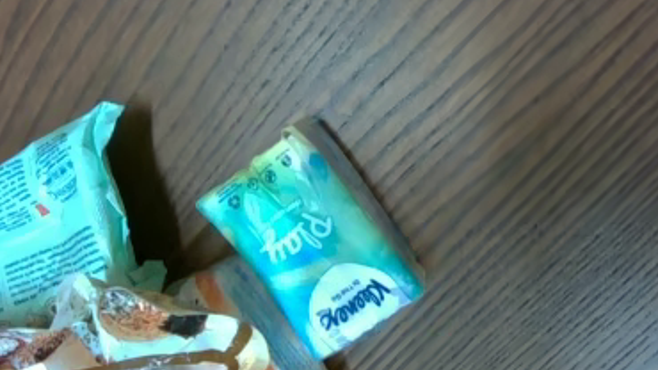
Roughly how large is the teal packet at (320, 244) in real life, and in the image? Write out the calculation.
True size ≈ 7.1 cm
Opposite edges: (254, 159), (380, 321)
Size in pixels = √((380 - 254)² + (321 - 159)²) = 205 px
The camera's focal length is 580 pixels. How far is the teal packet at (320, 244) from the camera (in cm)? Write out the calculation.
Depth = focal length × true size / size in pixels = 580 × 7.1 / 205 = 20.1 cm
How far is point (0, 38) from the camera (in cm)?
24.0
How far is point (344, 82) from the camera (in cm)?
21.6
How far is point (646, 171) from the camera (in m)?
0.201
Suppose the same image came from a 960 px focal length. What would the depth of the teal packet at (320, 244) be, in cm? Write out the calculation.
Depth = focal length × true size / size in pixels = 960 × 7.1 / 205 = 33.2 cm
